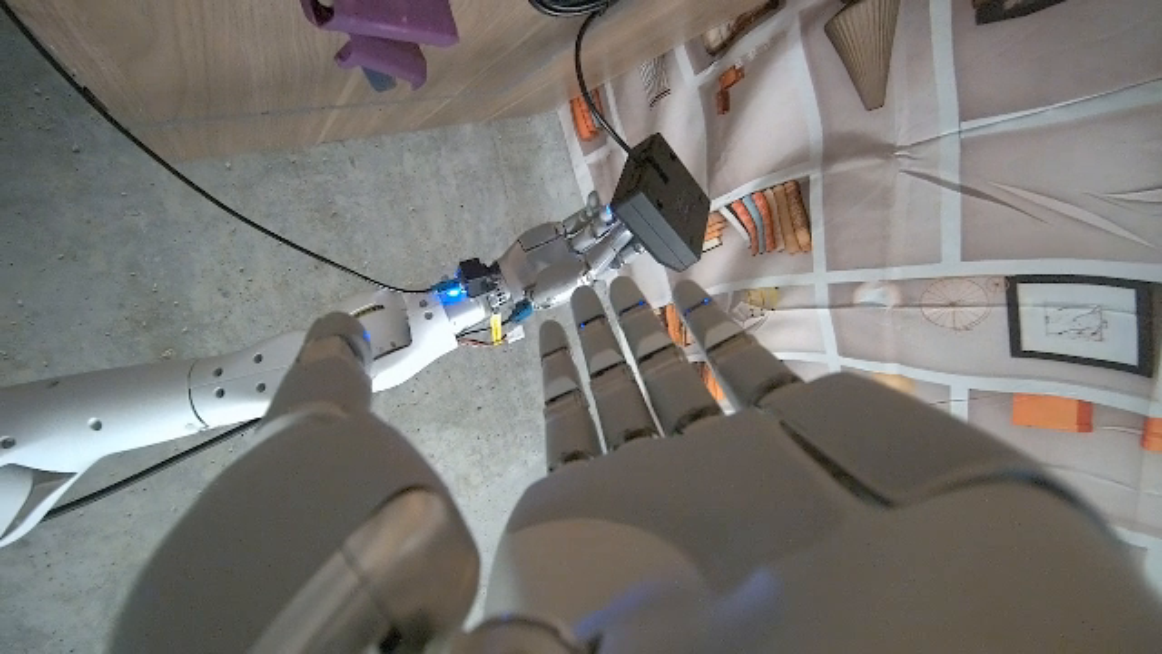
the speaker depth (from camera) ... 354 mm.
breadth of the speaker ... 108 mm.
